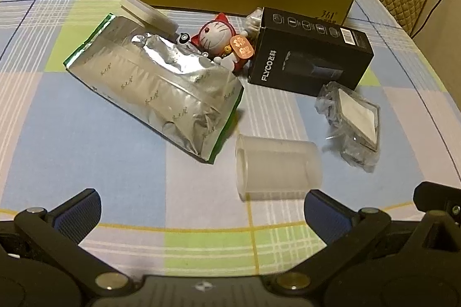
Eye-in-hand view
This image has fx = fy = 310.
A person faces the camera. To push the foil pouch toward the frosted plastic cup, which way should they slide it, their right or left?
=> left
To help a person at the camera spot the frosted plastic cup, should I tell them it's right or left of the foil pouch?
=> right
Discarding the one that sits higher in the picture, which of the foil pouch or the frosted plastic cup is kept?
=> the frosted plastic cup
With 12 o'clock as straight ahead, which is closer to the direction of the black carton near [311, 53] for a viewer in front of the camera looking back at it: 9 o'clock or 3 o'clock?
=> 9 o'clock
